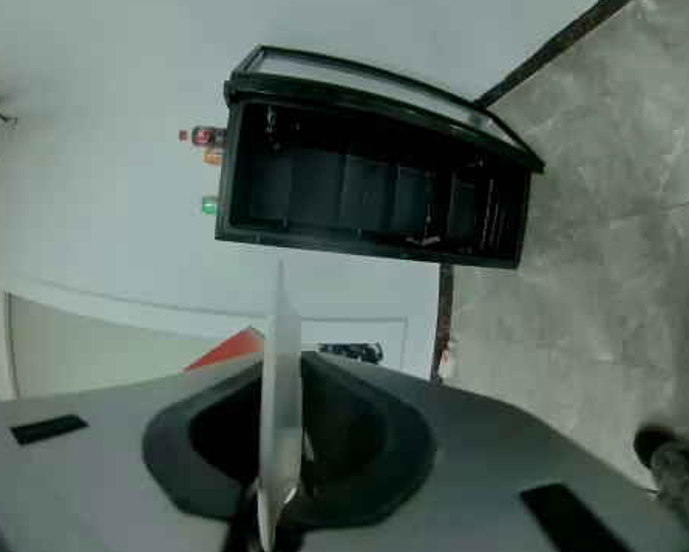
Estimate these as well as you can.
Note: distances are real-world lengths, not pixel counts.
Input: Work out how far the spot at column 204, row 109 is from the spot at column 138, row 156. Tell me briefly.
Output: That's roughly 32.6 cm.
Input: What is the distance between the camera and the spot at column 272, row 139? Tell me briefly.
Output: Depth: 54.4 cm.
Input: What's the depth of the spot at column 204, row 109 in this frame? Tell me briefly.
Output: Roughly 63.1 cm from the viewpoint.
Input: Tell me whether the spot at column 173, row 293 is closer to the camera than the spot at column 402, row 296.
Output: yes
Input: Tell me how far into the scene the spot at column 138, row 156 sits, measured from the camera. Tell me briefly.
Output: The depth is 59.5 cm.
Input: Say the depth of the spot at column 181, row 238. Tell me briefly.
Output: Around 71.6 cm.
